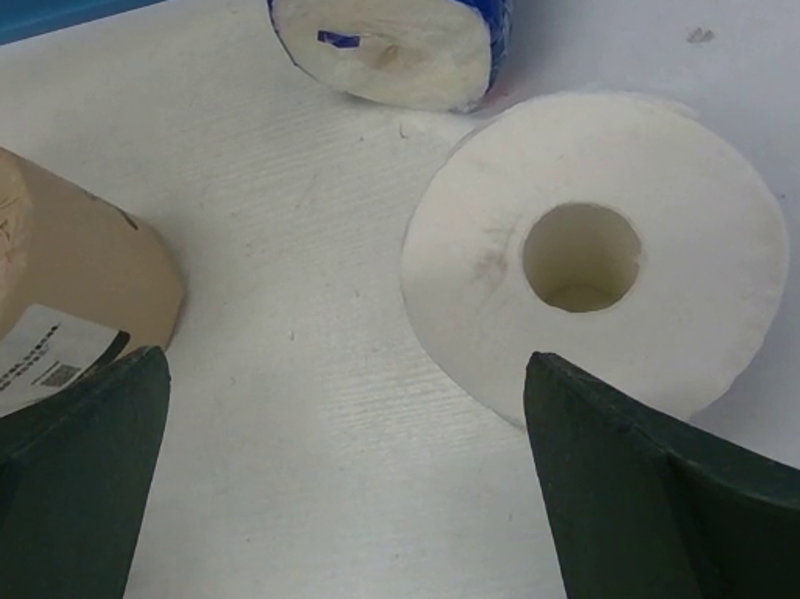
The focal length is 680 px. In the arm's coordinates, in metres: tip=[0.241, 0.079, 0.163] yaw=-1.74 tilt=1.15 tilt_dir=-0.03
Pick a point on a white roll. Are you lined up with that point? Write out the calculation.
White roll: at (598, 238)
Going straight down, the gripper lands at: (462, 411)
Offset right in the picture ≈ 0.059 m
Offset up in the picture ≈ 0.051 m
Picture right, in the arm's axes = (cos(yaw), sin(yaw)) = (cos(-1.74), sin(-1.74)) = (-0.168, -0.986)
Picture up, in the arm's axes = (-sin(yaw), cos(yaw)) = (0.986, -0.168)
Move = offset right × picture right + offset up × picture up = 0.059 × (-0.168, -0.986) + 0.051 × (0.986, -0.168) = (0.040, -0.067) m
Target = tip + move = (0.241, 0.079) + (0.040, -0.067) = (0.281, 0.012) m
Length of the move = √(0.040² + (-0.067)²) = 0.078 m
Lined up (within 0.02 m)? 0.078 ≥ 0.02, so no
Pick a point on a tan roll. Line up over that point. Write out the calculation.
Tan roll: at (7, 282)
Going straight down, the gripper lands at: (462, 411)
Offset right in the picture ≈ -0.152 m
Offset up in the picture ≈ 0.043 m
Picture right, in the arm's axes = (cos(yaw), sin(yaw)) = (cos(-1.74), sin(-1.74)) = (-0.168, -0.986)
Picture up, in the arm's axes = (-sin(yaw), cos(yaw)) = (0.986, -0.168)
Move = offset right × picture right + offset up × picture up = -0.152 × (-0.168, -0.986) + 0.043 × (0.986, -0.168) = (0.068, 0.143) m
Target = tip + move = (0.241, 0.079) + (0.068, 0.143) = (0.309, 0.222) m
Length of the move = √(0.068² + 0.143²) = 0.158 m
Lined up already (within 0.02 m)? 0.158 ≥ 0.02, so no
